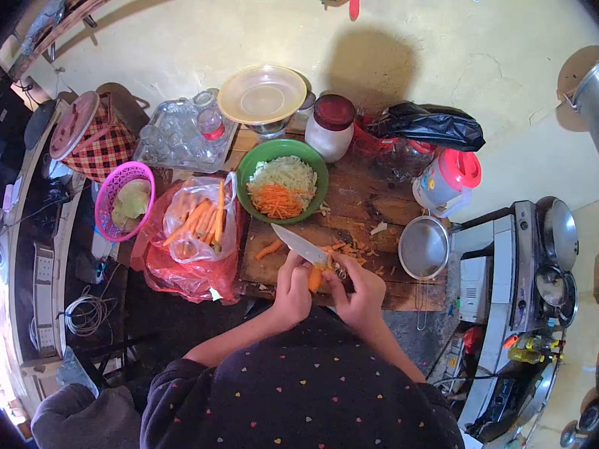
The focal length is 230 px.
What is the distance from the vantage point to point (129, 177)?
2.040 ft

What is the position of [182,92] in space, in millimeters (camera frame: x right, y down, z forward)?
(-437, -488, 670)

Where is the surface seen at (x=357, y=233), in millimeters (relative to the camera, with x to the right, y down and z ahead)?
(165, 24, 638)

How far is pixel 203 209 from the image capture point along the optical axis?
0.599 meters

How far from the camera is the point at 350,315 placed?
0.305m

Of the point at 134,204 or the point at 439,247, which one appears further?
the point at 439,247

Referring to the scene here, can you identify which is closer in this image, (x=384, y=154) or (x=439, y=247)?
(x=439, y=247)

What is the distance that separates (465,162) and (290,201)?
18.50 inches

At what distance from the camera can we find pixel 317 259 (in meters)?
0.310

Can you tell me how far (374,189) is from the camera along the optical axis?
2.231 ft

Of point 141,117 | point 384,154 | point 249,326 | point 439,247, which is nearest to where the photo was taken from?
point 249,326

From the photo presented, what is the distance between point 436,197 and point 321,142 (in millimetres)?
352

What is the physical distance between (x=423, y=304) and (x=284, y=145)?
0.621 meters

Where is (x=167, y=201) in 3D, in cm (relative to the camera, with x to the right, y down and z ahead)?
(-39.4, -6.9, 60.5)

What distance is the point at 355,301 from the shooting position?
11.83 inches

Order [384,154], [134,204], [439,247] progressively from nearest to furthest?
[134,204] < [439,247] < [384,154]

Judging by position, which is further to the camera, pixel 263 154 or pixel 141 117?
pixel 141 117

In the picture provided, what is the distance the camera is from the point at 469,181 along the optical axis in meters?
0.441

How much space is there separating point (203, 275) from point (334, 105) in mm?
534

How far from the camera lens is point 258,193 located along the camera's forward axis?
613 millimetres

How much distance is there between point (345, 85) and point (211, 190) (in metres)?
0.485

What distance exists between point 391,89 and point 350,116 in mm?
179

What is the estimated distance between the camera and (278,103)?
0.527m
